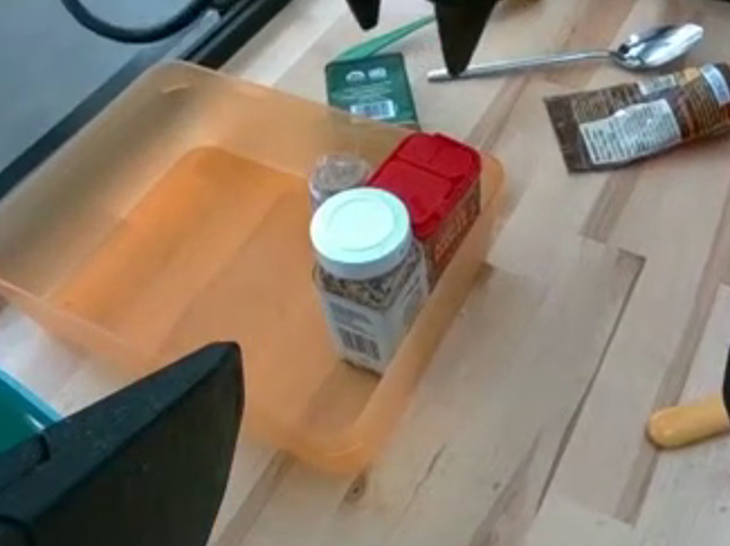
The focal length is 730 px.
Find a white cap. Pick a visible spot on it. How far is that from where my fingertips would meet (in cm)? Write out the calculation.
Where the fingertips would meet: pixel (489, 369), depth ≈ 11.0 cm
White cap: pixel (362, 216), depth ≈ 32.9 cm
Forward = object depth - fingertip depth = 32.9 - 11.0 = 21.9 cm
Right of the fingertips ≈ -3.7 cm
Down from the fingertips ≈ -3.1 cm
Distance = sqrt(forward^2 + right^2 + down^2) = sqrt(21.9^2 + (-3.7)^2 + (-3.1)^2) = 22.4 cm
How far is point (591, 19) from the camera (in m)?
0.590
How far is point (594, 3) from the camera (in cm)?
60.3
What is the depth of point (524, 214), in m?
0.466
